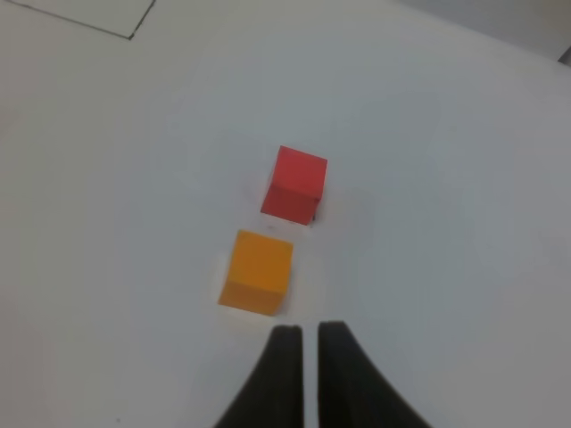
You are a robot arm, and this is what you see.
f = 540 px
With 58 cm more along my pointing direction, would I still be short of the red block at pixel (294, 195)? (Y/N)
N.
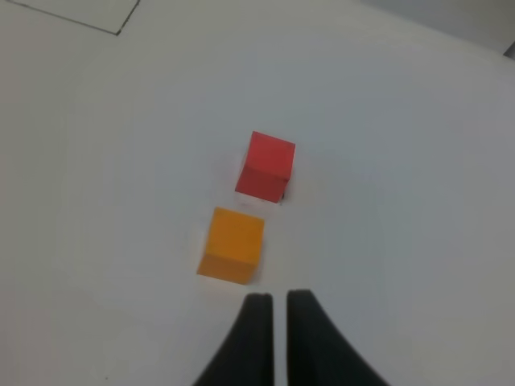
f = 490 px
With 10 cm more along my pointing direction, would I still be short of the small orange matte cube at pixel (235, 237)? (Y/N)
Y.
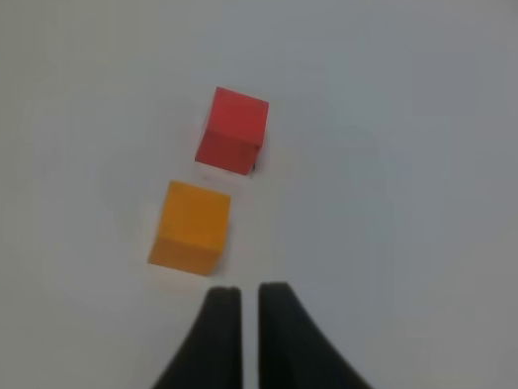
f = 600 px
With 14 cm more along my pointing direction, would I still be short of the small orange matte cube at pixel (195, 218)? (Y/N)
Y.
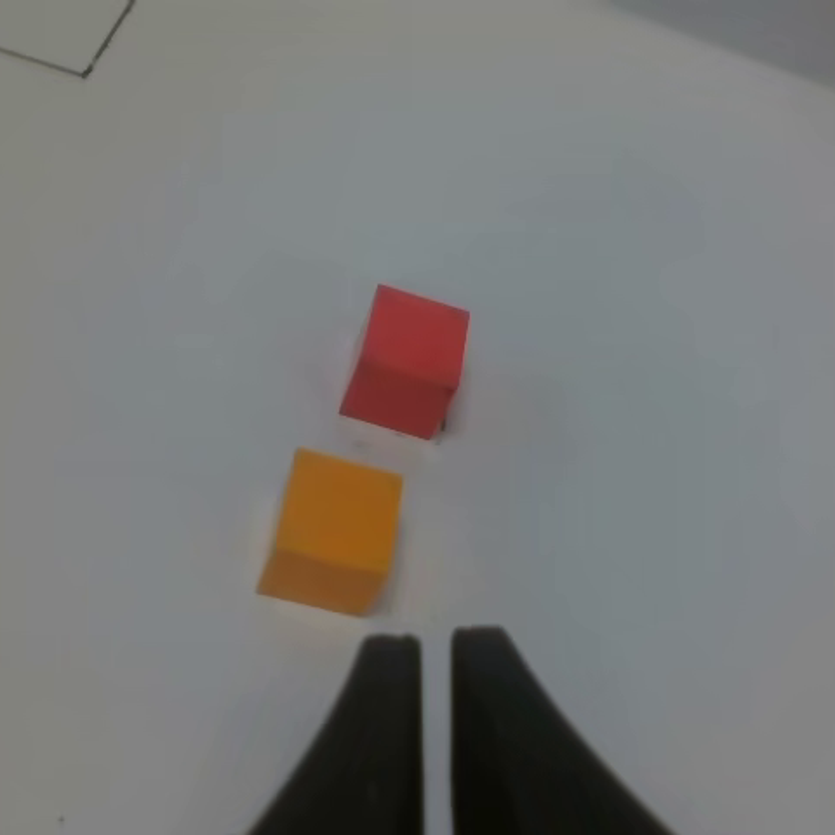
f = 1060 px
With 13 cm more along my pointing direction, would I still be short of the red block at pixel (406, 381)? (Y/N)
Y.
